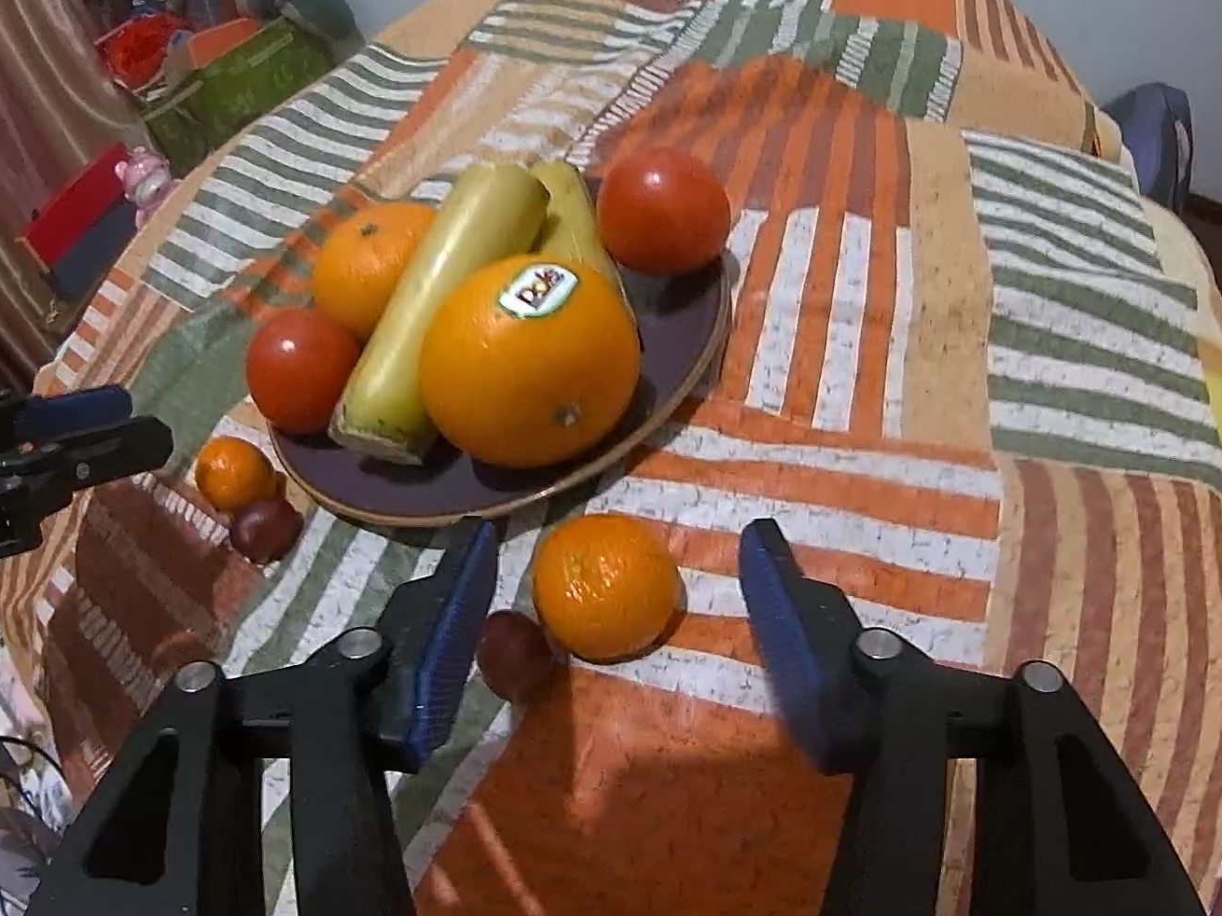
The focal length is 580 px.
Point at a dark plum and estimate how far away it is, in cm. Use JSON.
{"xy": [514, 654], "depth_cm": 13.2}
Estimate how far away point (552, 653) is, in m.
0.14
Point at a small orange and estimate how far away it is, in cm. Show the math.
Location: (605, 587)
Endpoints: (533, 602), (679, 573)
Size in pixels = sqrt((679 - 533)**2 + (602 - 573)**2) = 149 px
Real size ~ 3.6 cm
Distance from the camera = focal length * real size / size in pixels = 580 * 3.6 / 149 = 14.0 cm
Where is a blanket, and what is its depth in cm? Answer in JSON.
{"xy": [1051, 335], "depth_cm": 17.9}
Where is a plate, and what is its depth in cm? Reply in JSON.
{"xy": [686, 371], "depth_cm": 18.0}
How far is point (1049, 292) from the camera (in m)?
0.18
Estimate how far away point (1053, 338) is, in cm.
17.8
